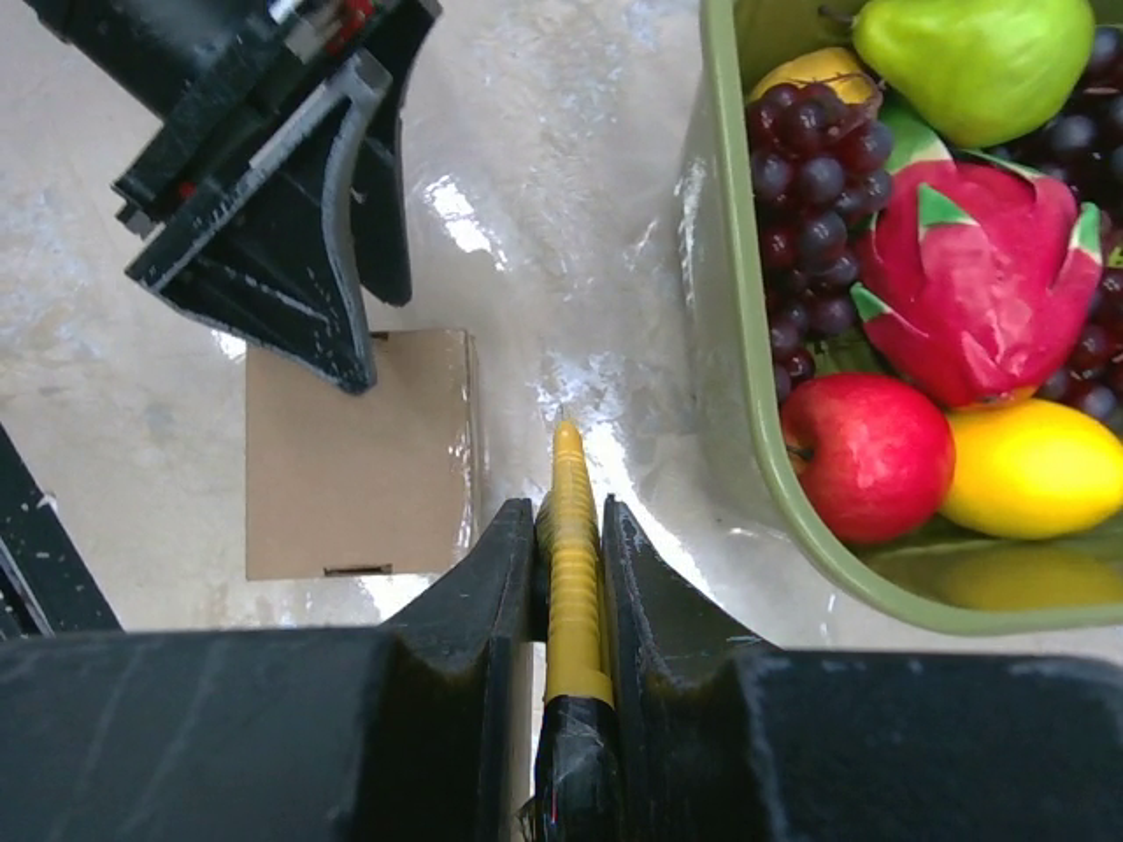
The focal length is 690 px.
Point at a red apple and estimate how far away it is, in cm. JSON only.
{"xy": [871, 446], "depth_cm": 28.0}
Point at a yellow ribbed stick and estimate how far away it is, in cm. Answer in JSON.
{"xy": [574, 674], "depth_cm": 9.4}
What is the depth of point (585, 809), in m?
0.077
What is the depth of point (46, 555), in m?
0.361
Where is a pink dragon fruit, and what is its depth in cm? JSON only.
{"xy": [979, 262], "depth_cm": 27.7}
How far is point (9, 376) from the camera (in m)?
0.368
